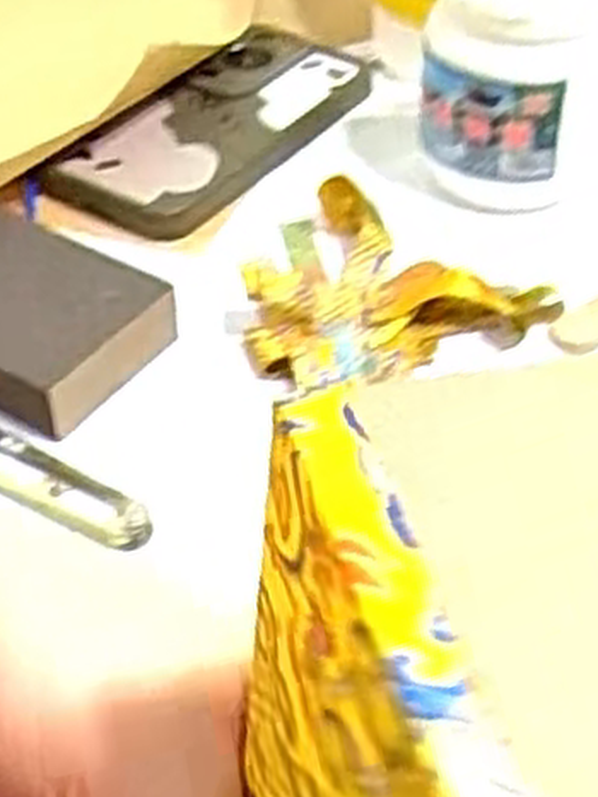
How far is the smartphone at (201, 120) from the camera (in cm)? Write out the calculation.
Edges: (91, 216), (342, 52)
Physical span parallel to the image plane ~ 13.6 cm
Span in pixels = sqrt((342 - 91)**2 + (216 - 52)**2) = 300 px
Focal length ~ 1210 px
Distance = focal length * physical span / span in pixels = 1210 * 13.6 / 300 = 54.9 cm
